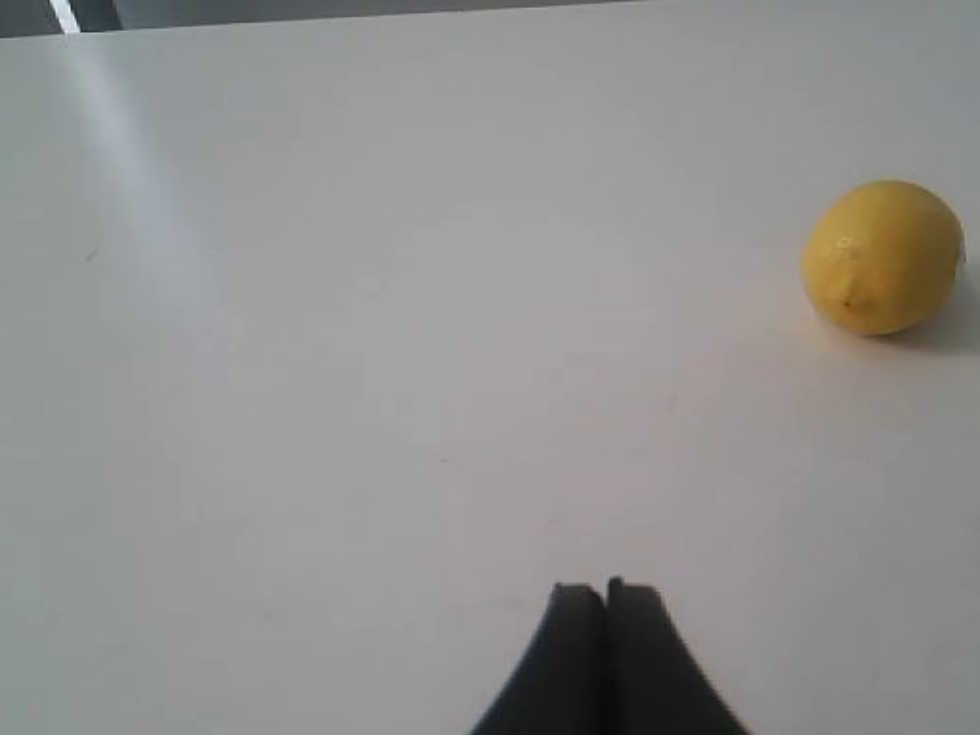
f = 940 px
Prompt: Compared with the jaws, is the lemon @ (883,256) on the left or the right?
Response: Right

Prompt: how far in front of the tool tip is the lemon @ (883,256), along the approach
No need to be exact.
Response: 23 cm

